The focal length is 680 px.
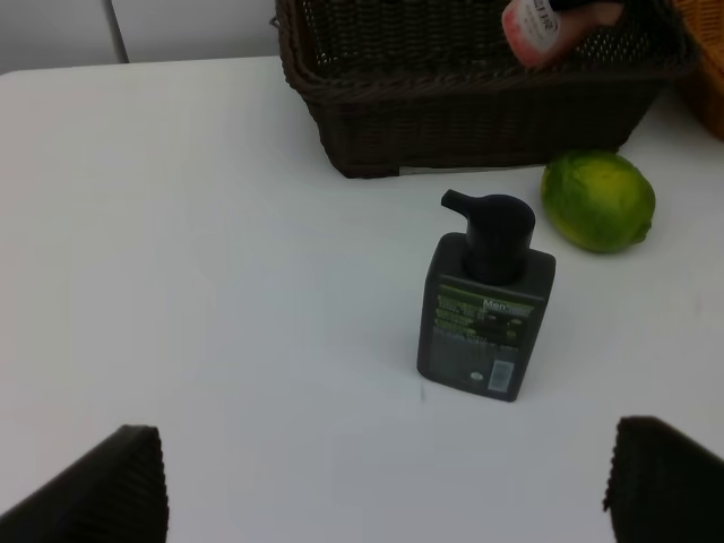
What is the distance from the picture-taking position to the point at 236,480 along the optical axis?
0.379 metres

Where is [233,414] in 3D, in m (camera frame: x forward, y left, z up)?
(0.405, 0.079, -0.082)

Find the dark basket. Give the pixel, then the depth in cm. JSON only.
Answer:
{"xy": [474, 126], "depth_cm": 50.1}

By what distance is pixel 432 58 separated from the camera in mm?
620

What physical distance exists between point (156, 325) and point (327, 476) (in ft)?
0.504

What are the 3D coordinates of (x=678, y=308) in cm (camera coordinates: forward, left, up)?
(46.0, -20.6, -2.2)

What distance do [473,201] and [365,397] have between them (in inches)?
5.72

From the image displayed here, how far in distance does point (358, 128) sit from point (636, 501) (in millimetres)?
401

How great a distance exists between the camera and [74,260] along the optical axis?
0.480m

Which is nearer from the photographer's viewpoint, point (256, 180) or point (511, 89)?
point (511, 89)

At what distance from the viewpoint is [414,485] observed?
0.379m

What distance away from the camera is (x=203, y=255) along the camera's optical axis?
0.485m

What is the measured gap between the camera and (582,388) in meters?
0.420

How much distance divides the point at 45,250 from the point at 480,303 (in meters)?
0.314

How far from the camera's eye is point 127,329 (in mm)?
443

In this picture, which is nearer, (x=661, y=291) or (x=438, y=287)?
(x=438, y=287)

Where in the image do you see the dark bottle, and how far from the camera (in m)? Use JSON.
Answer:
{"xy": [487, 306], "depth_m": 0.353}

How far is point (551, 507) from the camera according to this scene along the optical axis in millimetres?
372

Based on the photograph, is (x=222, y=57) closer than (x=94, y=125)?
No

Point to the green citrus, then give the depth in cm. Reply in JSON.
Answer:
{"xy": [597, 201], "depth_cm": 46.1}
